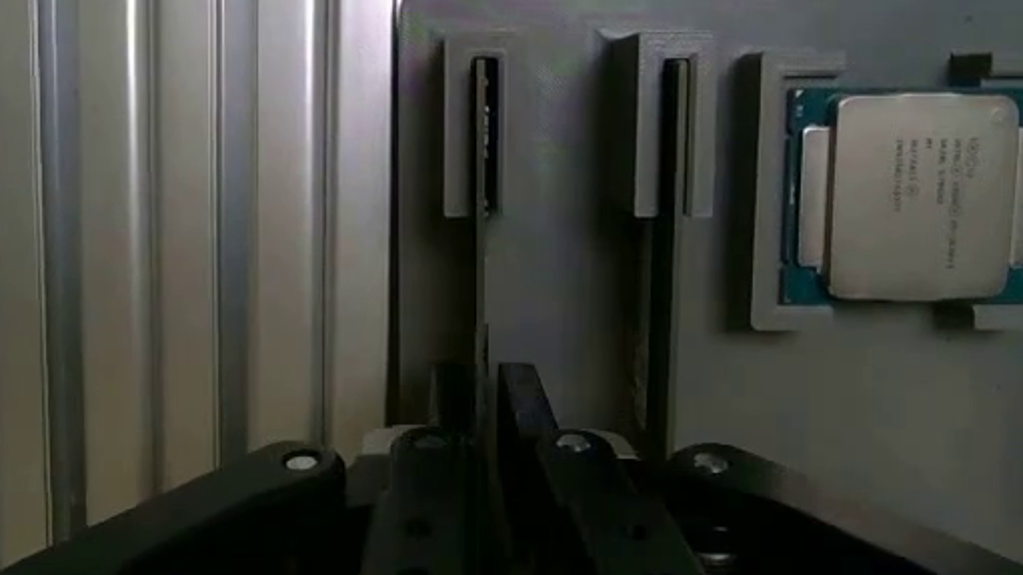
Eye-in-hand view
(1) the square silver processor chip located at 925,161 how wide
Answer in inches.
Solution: About 1.5 inches.
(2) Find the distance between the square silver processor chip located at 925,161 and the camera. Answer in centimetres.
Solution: About 15.7 centimetres.
